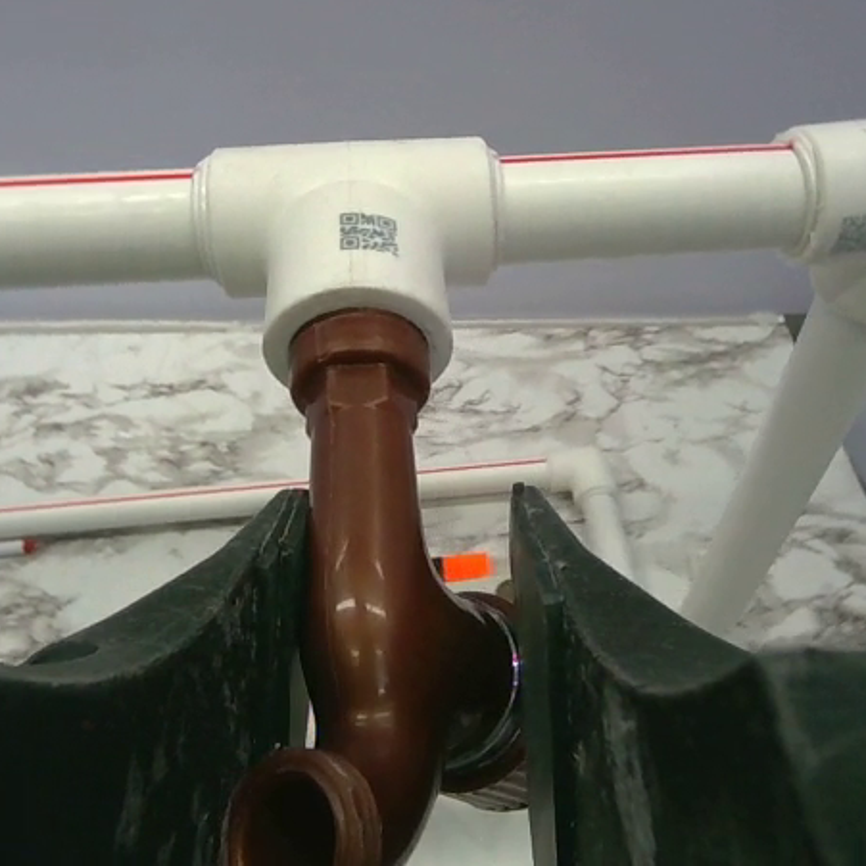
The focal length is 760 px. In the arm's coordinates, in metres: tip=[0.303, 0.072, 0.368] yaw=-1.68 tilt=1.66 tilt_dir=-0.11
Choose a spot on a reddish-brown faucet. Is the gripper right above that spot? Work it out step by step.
Reddish-brown faucet: pixel (411, 669)
Where the gripper would land: (412, 509)
Error right in the picture ≈ 0.002 m
Error up in the picture ≈ -0.043 m
Picture right, in the arm's axes = (cos(yaw), sin(yaw)) = (cos(-1.68), sin(-1.68)) = (-0.109, -0.994)
Picture up, in the arm's axes = (-sin(yaw), cos(yaw)) = (0.994, -0.109)
Move = error right · picture right + error up · picture up = 0.002 · (-0.109, -0.994) + (-0.043) · (0.994, -0.109) = (-0.043, 0.003) m
New position = tip + move = (0.303, 0.072) + (-0.043, 0.003) = (0.260, 0.075) m
Distance to move = √((-0.043)² + 0.003²) = 0.043 m
Lined up (within 0.02 m)? 0.043 ≥ 0.02, so no
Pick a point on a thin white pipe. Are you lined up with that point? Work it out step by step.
Thin white pipe: pixel (840, 358)
Where the gripper would land: (412, 509)
Error right in the picture ≈ 0.115 m
Error up in the picture ≈ 0.066 m
Picture right, in the arm's axes = (cos(yaw), sin(yaw)) = (cos(-1.68), sin(-1.68)) = (-0.109, -0.994)
Picture up, in the arm's axes = (-sin(yaw), cos(yaw)) = (0.994, -0.109)
Move = error right · picture right + error up · picture up = 0.115 · (-0.109, -0.994) + 0.066 · (0.994, -0.109) = (0.053, -0.122) m
New position = tip + move = (0.303, 0.072) + (0.053, -0.122) = (0.356, -0.050) m
Distance to move = √(0.053² + (-0.122)²) = 0.133 m
Lined up (within 0.02 m)? 0.133 ≥ 0.02, so no
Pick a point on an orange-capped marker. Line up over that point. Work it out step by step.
Orange-capped marker: pixel (467, 567)
Where the gripper would land: (412, 509)
Error right in the picture ≈ 0.008 m
Error up in the picture ≈ 0.201 m, ignoring height (the point only appears below the landing spot because of the viewpoint)
Picture right, in the arm's axes = (cos(yaw), sin(yaw)) = (cos(-1.68), sin(-1.68)) = (-0.109, -0.994)
Picture up, in the arm's axes = (-sin(yaw), cos(yaw)) = (0.994, -0.109)
Move = error right · picture right + error up · picture up = 0.008 · (-0.109, -0.994) + 0.201 · (0.994, -0.109) = (0.199, -0.030) m
New position = tip + move = (0.303, 0.072) + (0.199, -0.030) = (0.502, 0.042) m
Distance to move = √(0.199² + (-0.030)²) = 0.201 m
Lined up before the move (within 0.02 m)? 0.201 ≥ 0.02, so no
